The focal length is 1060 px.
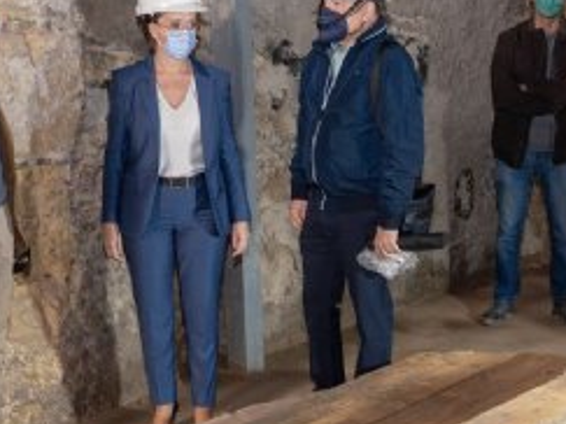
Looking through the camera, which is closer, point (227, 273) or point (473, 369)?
point (473, 369)

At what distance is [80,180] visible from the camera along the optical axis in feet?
14.0

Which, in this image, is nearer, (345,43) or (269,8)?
(345,43)

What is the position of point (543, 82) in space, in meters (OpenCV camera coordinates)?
(1.32, -0.65, 5.41)

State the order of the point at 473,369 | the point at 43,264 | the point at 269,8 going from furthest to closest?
the point at 269,8
the point at 43,264
the point at 473,369

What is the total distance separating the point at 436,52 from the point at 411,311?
57.7 inches

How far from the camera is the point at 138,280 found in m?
3.91

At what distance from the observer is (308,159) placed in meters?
3.99

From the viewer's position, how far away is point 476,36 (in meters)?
6.35

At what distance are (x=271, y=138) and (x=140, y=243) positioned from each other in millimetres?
1459

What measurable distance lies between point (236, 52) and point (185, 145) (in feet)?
2.94

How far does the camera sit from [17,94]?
4031mm

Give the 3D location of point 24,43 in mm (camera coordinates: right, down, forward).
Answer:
(-954, -617, 4032)

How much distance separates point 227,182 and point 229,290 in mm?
959

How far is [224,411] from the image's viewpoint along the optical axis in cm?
442

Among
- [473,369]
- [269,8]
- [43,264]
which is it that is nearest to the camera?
[473,369]

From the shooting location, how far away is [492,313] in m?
5.66

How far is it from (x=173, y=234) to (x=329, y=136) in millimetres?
672

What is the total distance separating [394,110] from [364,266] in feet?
1.91

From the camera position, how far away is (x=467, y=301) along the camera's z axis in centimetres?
611

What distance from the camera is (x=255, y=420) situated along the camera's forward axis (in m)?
2.96

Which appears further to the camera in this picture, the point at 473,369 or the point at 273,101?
the point at 273,101

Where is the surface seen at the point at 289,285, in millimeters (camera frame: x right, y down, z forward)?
(36, 372, 5339)
